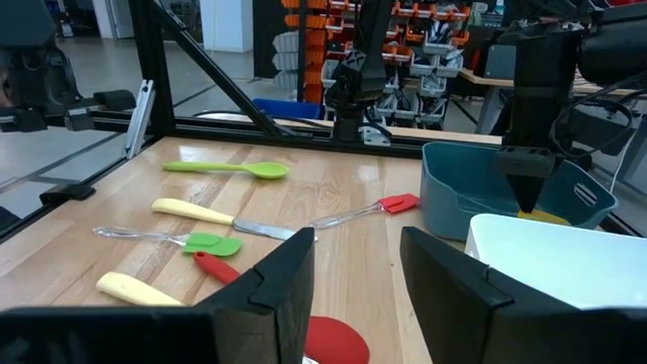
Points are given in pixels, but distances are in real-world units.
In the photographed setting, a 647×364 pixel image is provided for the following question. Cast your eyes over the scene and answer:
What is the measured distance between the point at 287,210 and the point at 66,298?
9.70 inches

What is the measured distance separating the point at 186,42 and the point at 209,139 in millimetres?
177

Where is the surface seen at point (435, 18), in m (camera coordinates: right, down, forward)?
(0.623, -0.921, 1.832)

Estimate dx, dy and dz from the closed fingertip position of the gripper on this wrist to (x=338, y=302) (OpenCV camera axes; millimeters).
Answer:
(2, 96, 200)

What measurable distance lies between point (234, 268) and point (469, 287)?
31.2 cm

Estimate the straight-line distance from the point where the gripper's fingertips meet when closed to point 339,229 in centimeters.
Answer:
30.7

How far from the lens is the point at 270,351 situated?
0.054 metres

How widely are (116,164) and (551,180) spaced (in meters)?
0.676

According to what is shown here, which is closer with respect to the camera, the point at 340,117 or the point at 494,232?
the point at 494,232

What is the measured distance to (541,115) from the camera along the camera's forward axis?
1.151 feet

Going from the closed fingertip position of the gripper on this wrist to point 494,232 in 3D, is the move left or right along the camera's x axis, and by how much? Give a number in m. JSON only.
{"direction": "right", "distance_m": 0.141}

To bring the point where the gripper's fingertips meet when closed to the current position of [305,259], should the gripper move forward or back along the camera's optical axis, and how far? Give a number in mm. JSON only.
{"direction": "back", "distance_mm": 27}

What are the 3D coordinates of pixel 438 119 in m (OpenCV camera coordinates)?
(0.732, -0.400, 2.107)

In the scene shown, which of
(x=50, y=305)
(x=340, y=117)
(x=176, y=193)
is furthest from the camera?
(x=340, y=117)

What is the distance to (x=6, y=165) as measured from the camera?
194.9 centimetres

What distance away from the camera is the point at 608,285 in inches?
12.12

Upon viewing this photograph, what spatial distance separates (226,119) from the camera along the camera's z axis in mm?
691

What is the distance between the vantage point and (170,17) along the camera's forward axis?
21.63 inches

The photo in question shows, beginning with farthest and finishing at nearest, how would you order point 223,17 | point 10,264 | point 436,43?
point 223,17
point 436,43
point 10,264

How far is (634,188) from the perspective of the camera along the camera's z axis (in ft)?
7.296

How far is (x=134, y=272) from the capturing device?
0.328 metres

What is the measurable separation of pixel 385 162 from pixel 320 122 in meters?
0.198

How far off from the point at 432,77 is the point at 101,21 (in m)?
4.860

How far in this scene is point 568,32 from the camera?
31.5cm

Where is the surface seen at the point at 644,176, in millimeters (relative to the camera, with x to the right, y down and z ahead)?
(2399, -39, 2423)

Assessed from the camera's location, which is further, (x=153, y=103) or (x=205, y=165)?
(x=153, y=103)

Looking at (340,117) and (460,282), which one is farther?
(340,117)
